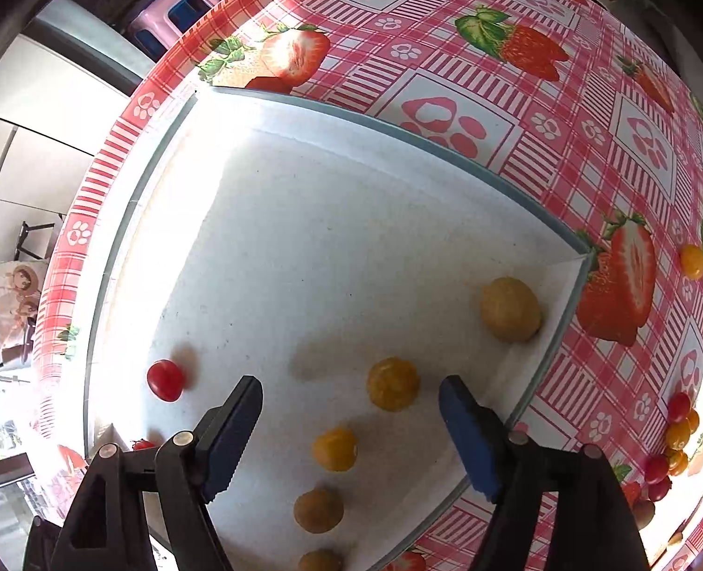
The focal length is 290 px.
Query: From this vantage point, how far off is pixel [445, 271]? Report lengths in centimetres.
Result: 12.1 cm.
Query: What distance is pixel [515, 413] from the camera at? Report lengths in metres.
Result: 0.084 m.
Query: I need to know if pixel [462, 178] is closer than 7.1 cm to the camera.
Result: No.
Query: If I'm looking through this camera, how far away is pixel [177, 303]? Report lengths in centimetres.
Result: 14.4 cm.
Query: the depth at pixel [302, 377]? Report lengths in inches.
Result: 5.1 in.
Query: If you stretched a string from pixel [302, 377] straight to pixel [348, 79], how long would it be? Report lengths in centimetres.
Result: 17.1 cm.
